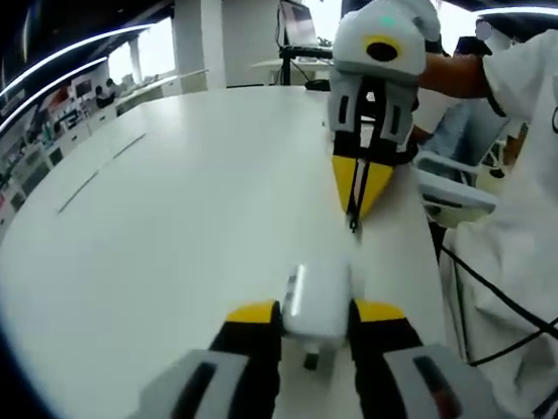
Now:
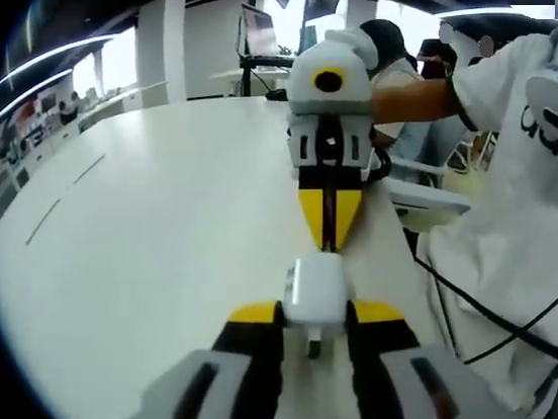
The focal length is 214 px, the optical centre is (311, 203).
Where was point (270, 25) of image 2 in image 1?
[308, 17]
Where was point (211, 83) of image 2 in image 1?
[251, 72]
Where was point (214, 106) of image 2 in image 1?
[254, 93]
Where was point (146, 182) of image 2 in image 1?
[185, 160]
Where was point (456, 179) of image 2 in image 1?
[490, 182]
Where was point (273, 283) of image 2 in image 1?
[297, 252]
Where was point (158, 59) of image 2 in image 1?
[196, 48]
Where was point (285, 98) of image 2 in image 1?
[325, 87]
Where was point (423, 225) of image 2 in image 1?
[452, 222]
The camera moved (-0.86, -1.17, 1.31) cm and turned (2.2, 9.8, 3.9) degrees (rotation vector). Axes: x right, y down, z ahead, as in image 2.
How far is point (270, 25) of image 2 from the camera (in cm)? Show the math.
Same point in image 1: (308, 17)
Lens distortion: too large to triangulate
Depth by eye: about 76.1 cm
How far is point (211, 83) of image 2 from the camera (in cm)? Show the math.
Same point in image 1: (251, 72)
Lens distortion: too large to triangulate
Depth by eye: about 393.6 cm
